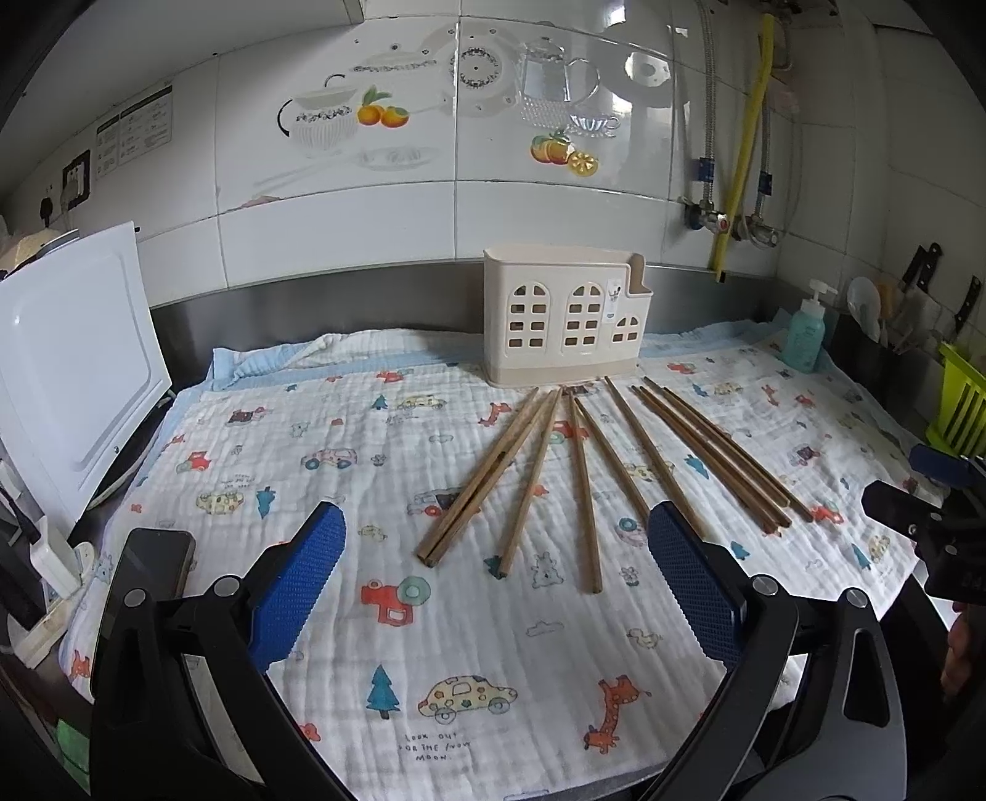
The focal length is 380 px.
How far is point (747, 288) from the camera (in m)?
0.582
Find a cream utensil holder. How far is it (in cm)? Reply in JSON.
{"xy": [563, 324], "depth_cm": 39.1}
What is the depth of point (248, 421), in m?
0.345
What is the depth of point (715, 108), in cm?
41.0
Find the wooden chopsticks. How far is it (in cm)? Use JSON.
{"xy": [582, 486], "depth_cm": 28.9}
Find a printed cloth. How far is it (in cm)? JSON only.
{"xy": [344, 467], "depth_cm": 30.0}
